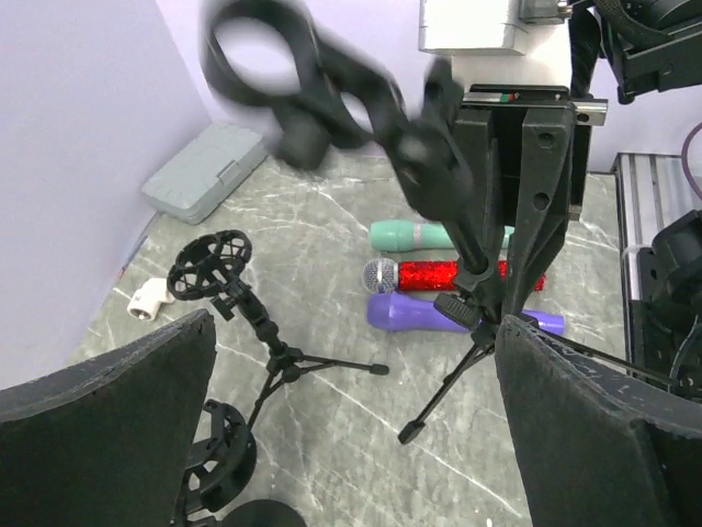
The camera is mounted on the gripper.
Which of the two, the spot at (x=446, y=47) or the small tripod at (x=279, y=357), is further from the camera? The farther one is the small tripod at (x=279, y=357).
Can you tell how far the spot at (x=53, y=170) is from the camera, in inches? I'd say 24.8 inches.
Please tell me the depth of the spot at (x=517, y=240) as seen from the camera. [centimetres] Depth: 24.9 centimetres.
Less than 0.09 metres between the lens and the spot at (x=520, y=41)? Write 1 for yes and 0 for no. 0
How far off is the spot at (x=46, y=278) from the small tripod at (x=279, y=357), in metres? Just about 0.350 metres.
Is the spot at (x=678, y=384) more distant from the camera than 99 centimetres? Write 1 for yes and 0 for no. 0
